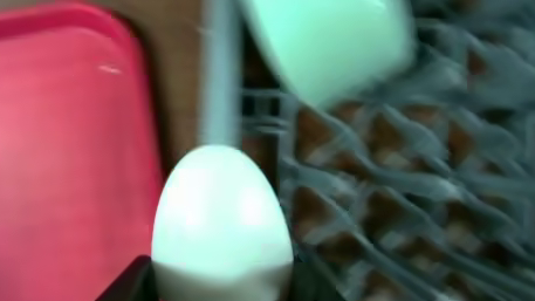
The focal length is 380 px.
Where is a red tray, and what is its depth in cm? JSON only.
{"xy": [6, 172], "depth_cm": 26.6}
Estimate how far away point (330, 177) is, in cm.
26.5
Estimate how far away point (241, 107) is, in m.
0.260
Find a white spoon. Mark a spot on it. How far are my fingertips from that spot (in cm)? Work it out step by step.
Where the fingertips would meet: pixel (219, 274), depth ~ 9.5 cm
White spoon: pixel (221, 257), depth ~ 9.0 cm
Forward = object depth - fingertip depth = 9.0 - 9.5 = -0.5 cm
Right of the fingertips ~ 0.1 cm
Down from the fingertips ~ -0.6 cm
Straight-line distance = sqrt(forward**2 + right**2 + down**2) = sqrt((-0.5)**2 + 0.1**2 + (-0.6)**2) = 0.8 cm
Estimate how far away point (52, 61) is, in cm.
26.9
